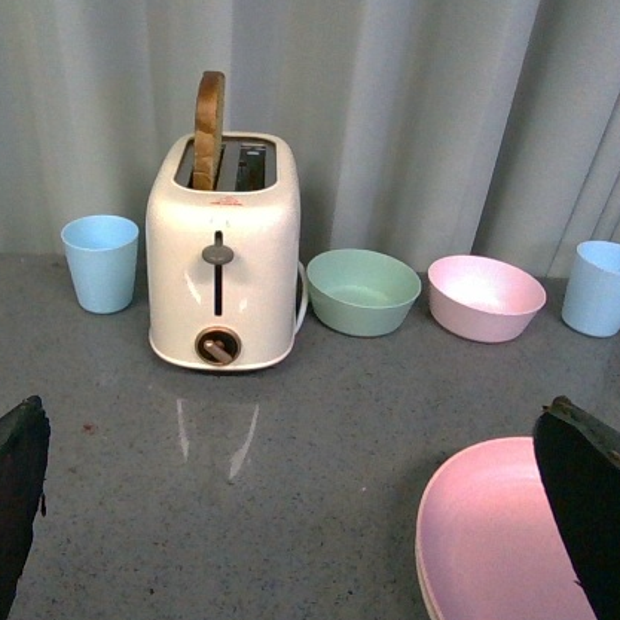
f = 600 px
* **hand-cam up/down offset from the gripper axis to the pink plate at 494,567:** Down 28 cm
* **the pink plate at 494,567 lateral offset from jaws:** Right 16 cm
* **the pink plate at 494,567 offset from the gripper tips along pointing direction:** 17 cm
